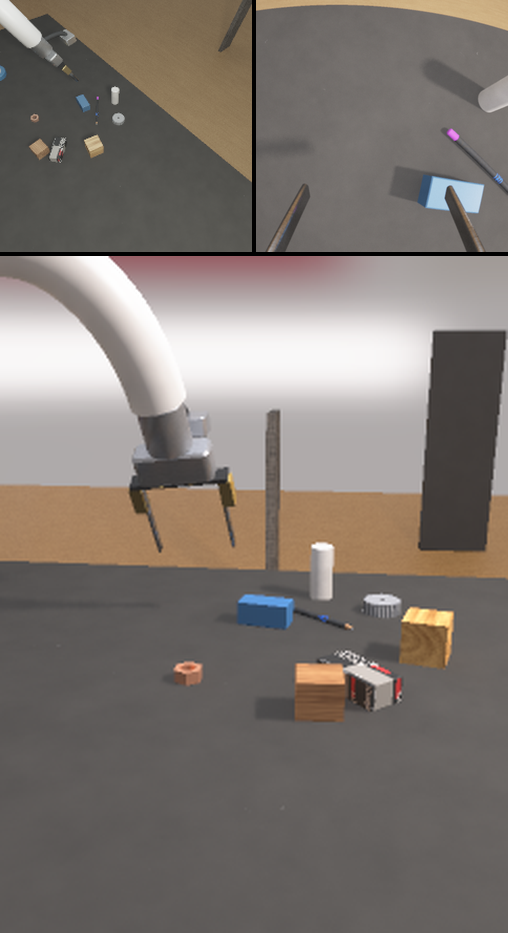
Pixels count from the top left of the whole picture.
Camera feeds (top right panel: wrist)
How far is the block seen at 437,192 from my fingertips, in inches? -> around 3.5 in
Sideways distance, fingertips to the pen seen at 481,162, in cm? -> right 12.1 cm
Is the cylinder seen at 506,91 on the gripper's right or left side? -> right
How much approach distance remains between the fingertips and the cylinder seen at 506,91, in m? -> around 0.082 m
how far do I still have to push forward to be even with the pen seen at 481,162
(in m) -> around 0.092 m
